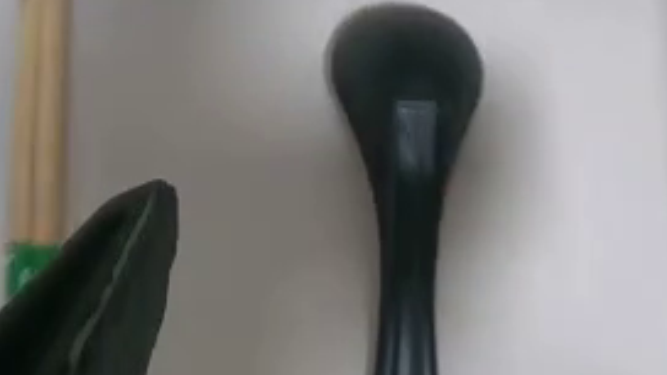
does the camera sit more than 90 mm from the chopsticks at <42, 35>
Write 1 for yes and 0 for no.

1

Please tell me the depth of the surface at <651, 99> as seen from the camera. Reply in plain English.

Looks like 251 mm.

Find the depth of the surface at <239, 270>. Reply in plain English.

That's 248 mm.

